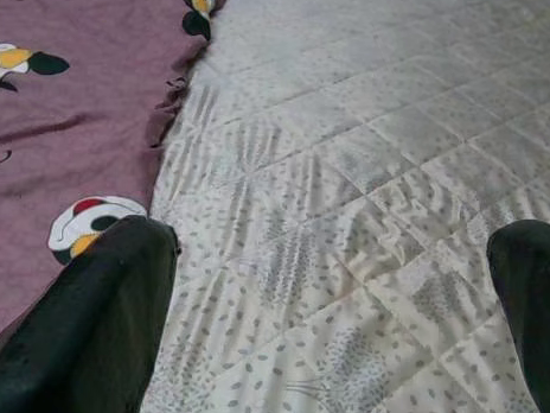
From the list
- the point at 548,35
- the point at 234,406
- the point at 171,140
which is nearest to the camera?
the point at 234,406

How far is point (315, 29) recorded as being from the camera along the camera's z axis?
0.810 m

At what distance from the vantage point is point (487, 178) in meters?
0.590

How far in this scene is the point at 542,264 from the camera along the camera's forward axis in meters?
0.081

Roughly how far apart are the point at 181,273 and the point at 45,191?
15.8cm

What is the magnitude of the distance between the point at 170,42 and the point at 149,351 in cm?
66.0

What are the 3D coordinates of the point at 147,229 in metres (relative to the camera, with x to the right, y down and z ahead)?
(-0.023, 0.004, 0.089)

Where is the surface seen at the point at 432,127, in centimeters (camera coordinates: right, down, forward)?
(21.6, -10.8, 65.2)

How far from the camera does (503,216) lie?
54.5cm

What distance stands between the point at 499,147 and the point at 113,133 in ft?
1.602

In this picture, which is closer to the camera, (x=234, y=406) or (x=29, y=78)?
(x=234, y=406)

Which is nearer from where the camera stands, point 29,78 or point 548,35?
point 29,78

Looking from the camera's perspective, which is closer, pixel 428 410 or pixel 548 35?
pixel 428 410

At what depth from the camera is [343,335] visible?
1.397 feet

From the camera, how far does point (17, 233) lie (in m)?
0.445

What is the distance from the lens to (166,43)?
2.235ft

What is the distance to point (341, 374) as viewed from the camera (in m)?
0.401

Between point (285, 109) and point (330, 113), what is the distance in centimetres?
6.1

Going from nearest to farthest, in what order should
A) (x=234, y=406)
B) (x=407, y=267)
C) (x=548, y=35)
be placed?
1. (x=234, y=406)
2. (x=407, y=267)
3. (x=548, y=35)

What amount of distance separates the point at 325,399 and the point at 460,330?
146 mm

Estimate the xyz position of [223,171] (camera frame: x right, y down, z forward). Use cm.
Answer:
(-5.8, -4.0, 55.6)

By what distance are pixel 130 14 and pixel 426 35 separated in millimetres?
493

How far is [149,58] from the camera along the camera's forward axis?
0.655 m
